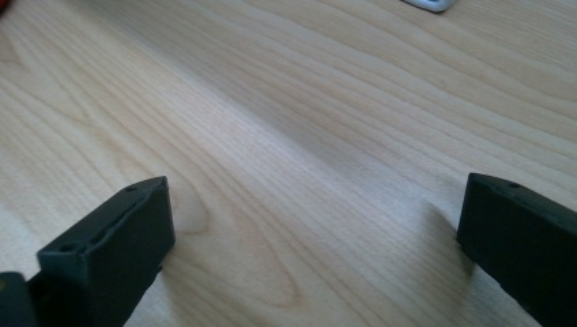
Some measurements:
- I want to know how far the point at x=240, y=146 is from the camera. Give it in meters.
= 0.111
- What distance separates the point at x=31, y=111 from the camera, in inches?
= 4.7
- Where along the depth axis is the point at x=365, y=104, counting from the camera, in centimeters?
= 11.9
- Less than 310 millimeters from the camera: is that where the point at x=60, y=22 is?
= yes
